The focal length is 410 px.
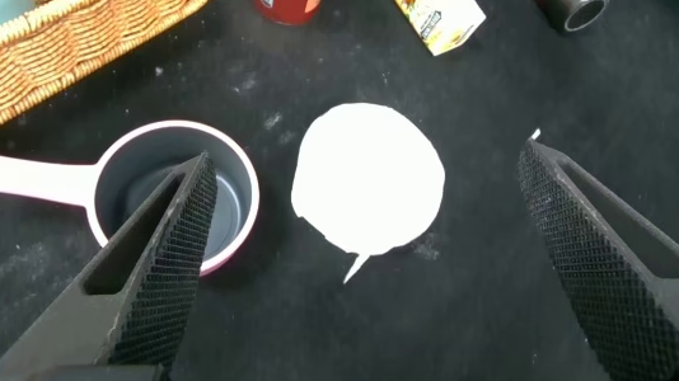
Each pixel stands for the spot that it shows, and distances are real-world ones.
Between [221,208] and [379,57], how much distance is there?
18.7cm

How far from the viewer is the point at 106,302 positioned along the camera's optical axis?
73 millimetres

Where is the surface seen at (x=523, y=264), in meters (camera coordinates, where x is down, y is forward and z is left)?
(0.058, 0.326, -0.144)

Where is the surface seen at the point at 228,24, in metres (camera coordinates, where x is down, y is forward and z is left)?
(-0.132, 0.320, 0.089)

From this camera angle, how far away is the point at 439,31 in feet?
1.145

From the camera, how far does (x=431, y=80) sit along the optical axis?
1.181 feet

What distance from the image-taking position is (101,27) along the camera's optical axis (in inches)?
9.85

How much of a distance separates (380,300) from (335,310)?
3.3 centimetres

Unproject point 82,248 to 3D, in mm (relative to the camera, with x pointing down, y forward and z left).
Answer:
(35, 246, 156)

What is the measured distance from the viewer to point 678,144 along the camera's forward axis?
0.422 metres

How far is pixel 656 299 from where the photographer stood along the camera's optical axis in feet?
0.237

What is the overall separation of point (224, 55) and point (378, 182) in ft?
0.509

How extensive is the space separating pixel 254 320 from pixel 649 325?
8.69 inches

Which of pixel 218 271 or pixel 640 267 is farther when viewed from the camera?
pixel 218 271

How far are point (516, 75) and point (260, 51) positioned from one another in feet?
0.798

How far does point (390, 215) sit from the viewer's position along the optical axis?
271mm

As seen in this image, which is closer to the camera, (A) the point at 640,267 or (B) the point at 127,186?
(A) the point at 640,267

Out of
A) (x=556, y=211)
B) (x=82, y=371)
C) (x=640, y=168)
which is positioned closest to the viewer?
(x=82, y=371)

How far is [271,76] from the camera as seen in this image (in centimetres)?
31.7

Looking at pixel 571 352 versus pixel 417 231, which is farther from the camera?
pixel 571 352

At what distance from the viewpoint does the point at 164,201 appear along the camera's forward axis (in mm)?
99

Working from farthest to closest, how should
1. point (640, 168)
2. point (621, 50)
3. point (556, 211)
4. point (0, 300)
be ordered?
point (621, 50)
point (640, 168)
point (0, 300)
point (556, 211)
